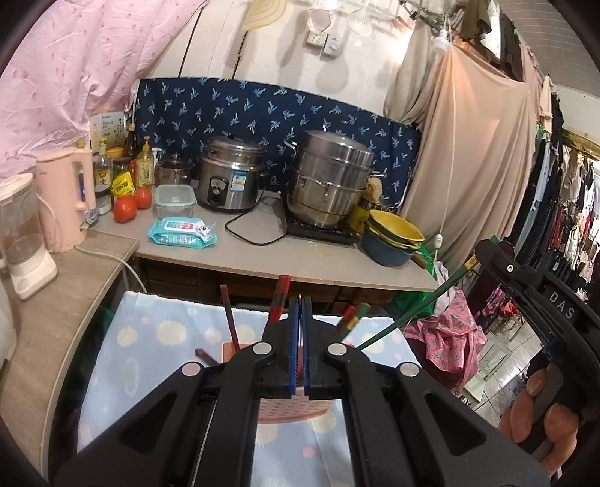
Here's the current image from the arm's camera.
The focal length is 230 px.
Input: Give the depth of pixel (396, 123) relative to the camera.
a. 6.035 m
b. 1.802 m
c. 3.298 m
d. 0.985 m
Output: d
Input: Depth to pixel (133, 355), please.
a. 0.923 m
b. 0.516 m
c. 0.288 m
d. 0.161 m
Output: c
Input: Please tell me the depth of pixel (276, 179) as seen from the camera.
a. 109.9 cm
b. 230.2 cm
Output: a
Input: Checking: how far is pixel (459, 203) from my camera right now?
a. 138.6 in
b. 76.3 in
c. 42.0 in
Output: c
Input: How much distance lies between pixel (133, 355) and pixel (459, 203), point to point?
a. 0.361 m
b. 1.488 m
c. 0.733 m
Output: b
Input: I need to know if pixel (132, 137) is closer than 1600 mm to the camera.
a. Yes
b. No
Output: a
